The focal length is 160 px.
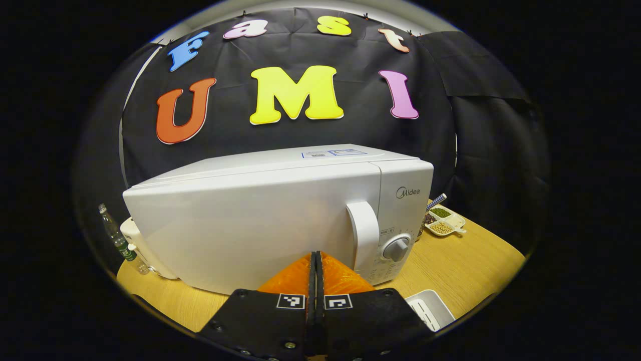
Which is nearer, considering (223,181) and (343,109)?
(223,181)

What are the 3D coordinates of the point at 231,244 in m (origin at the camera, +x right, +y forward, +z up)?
(-0.080, 0.121, -0.065)

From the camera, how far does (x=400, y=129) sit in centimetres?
58.7

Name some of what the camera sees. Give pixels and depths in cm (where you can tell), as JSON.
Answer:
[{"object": "white microwave", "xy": [260, 220], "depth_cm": 11.9}, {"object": "plastic bottle", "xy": [117, 240]}, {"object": "white rectangular tray", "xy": [430, 311]}, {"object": "round dial", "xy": [395, 248], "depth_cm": 15.1}, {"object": "white appliance", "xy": [141, 244]}, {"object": "curved handle", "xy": [364, 233], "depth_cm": 11.4}]

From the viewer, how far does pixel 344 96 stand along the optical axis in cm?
53.5

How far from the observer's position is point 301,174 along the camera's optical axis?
0.118 m

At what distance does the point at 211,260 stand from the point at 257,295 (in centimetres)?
10.4

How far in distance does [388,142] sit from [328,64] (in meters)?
0.452

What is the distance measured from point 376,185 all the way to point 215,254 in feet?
0.570

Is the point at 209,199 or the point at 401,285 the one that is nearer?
the point at 209,199

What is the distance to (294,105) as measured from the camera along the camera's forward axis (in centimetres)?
51.3

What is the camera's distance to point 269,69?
451 millimetres

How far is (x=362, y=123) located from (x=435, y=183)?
524 mm

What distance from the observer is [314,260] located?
0.120 meters

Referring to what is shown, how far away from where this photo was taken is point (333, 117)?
54.9 cm

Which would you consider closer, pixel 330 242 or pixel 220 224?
pixel 220 224

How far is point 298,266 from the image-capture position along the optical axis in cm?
11.2

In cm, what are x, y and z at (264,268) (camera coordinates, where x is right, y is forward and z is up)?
(-5.6, 13.7, -10.2)
